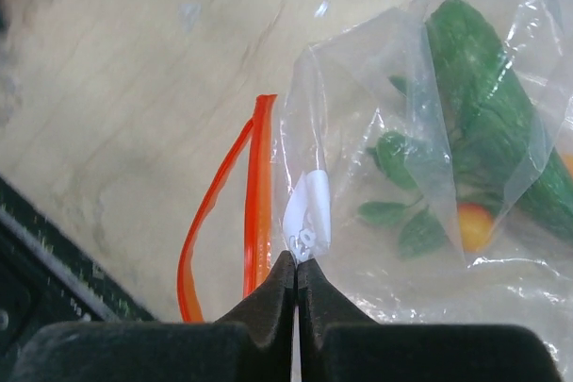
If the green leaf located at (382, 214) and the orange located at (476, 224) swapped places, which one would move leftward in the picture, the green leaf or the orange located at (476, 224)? The orange.
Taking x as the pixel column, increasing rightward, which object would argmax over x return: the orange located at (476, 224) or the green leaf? The orange.
